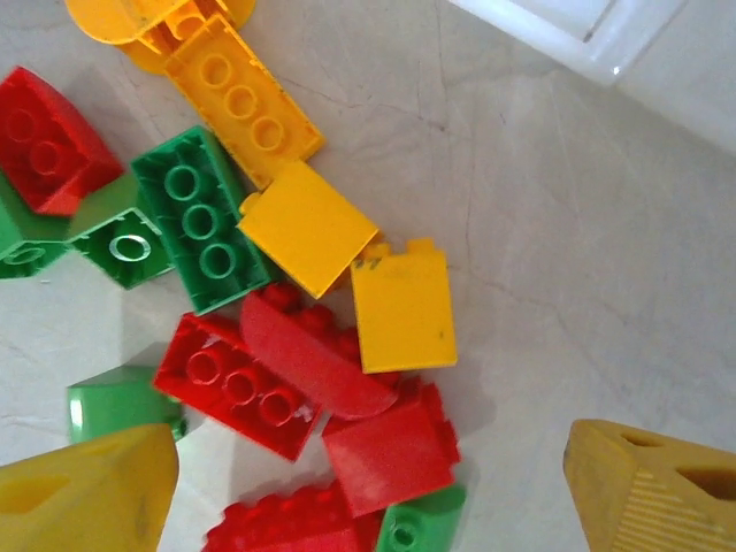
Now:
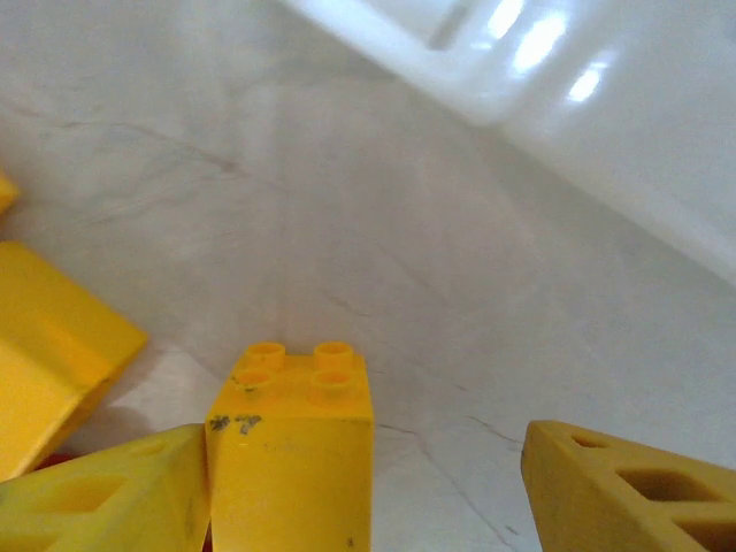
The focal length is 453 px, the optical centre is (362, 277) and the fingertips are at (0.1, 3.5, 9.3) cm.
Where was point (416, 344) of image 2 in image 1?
[557, 242]
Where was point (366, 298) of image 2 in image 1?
[523, 210]
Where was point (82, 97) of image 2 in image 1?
[362, 90]
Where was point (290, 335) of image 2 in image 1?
[472, 232]
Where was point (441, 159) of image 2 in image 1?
[575, 122]
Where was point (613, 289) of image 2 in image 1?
[698, 206]
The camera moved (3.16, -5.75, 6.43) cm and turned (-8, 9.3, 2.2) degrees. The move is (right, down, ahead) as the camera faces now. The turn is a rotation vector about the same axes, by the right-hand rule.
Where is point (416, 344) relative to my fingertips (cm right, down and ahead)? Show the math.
In image 1: (557, 242)
Lens distortion: small
With the camera's turn undone = (557, 242) rotated by (8, -9.3, -2.2) degrees = (475, 175)
Parallax in y = 175 - 344 = -169 px
Pixels from centre = 175 - 277 = -102 px
Depth = (focal length * move down - pixels from centre * move ahead) / parallax = (453 * (-5.75) - (-102) * 6.43) / (-169) = (-2604.75 - (-655.86)) / (-169) = -1948.89 / (-169) = 11.5 cm
Right of the camera = (x - centre x) * depth / focal length = (416 - 362) * 11.5 / 453 = 1.4 cm
Down from the camera = (y - centre y) * depth / focal length = (344 - 277) * 11.5 / 453 = 1.7 cm
From the fingertips = (right, down, depth) - fingertips = (1.4, 1.7, 11.5) - (0.1, 3.5, 9.3) = (1.3, -1.8, 2.2) cm
Between the fingers? no
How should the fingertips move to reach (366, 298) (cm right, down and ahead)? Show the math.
In image 1: (523, 210)
Lens distortion: small
With the camera's turn undone = (523, 210) rotated by (8, -9.3, -2.2) degrees = (444, 143)
Parallax in y = 143 - 298 = -155 px
Pixels from centre = 143 - 277 = -134 px
Depth = (focal length * move down - pixels from centre * move ahead) / parallax = (453 * (-5.75) - (-134) * 6.43) / (-155) = (-2604.75 - (-861.62)) / (-155) = -1743.13 / (-155) = 11.2 cm
Right of the camera = (x - centre x) * depth / focal length = (366 - 362) * 11.2 / 453 = 0.1 cm
Down from the camera = (y - centre y) * depth / focal length = (298 - 277) * 11.2 / 453 = 0.5 cm
From the fingertips = (right, down, depth) - fingertips = (0.1, 0.5, 11.2) - (0.1, 3.5, 9.3) = (0.0, -3.0, 1.9) cm
Between the fingers? no
